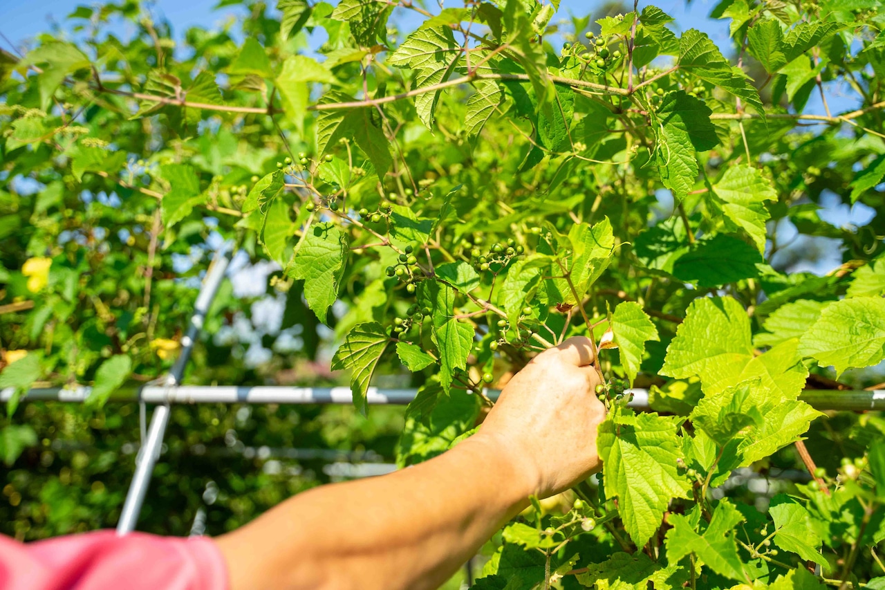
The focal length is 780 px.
* **the grape leaf located at (641,469) depth from viewpoint:** 21 inches
* **the vine stem located at (811,465) depth:** 24 inches
